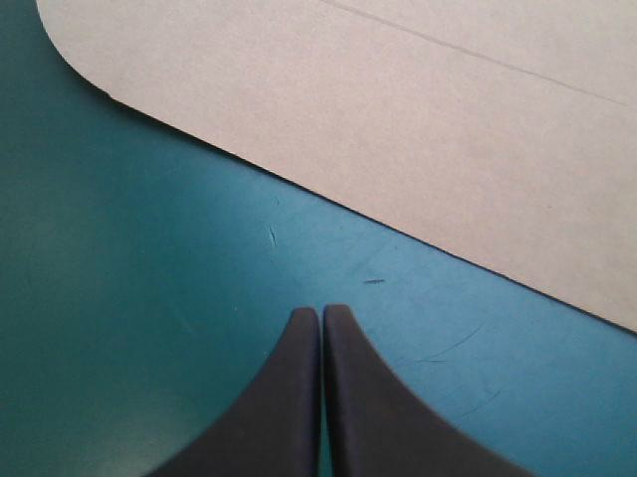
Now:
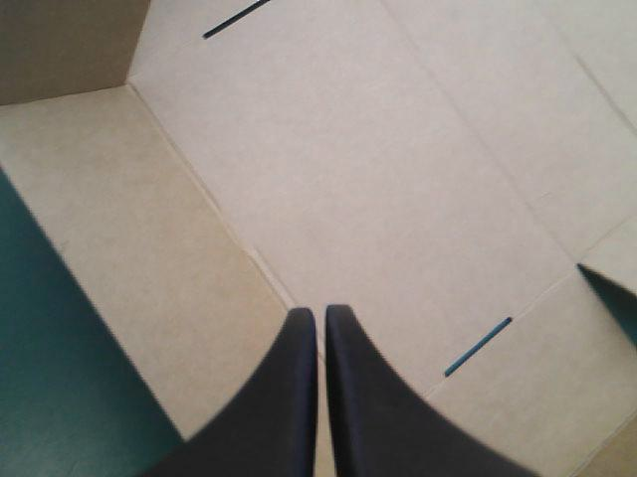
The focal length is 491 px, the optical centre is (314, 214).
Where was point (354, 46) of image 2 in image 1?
out of view
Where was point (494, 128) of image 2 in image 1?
out of view
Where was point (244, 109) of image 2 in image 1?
out of view
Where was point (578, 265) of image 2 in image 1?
out of view
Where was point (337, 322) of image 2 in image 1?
on the gripper
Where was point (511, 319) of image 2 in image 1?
out of view
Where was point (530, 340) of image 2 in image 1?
out of view
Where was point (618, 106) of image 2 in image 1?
out of view
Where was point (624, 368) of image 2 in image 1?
out of view
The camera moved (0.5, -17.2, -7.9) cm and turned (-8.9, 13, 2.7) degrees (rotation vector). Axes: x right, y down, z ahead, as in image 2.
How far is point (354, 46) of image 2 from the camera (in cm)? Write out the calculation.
Same point in image 1: out of view, so can't triangulate
Depth ≈ 36.1 cm
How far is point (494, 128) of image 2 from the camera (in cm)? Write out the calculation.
Same point in image 1: out of view, so can't triangulate
Depth ≈ 36.5 cm
